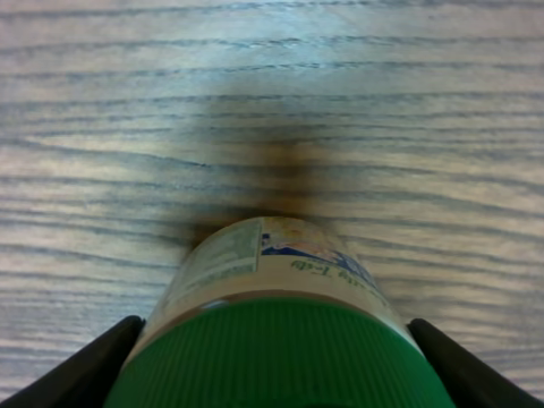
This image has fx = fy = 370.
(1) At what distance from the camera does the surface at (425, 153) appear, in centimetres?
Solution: Estimated at 11.9 cm.
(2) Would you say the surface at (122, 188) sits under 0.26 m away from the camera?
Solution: Yes.
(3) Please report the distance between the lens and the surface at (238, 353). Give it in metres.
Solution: The surface at (238, 353) sits about 0.058 m away.
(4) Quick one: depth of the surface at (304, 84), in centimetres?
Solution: 11.4 cm, roughly.
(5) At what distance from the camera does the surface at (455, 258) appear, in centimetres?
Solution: Estimated at 12.7 cm.
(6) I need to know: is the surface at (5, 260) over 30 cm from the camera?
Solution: No.
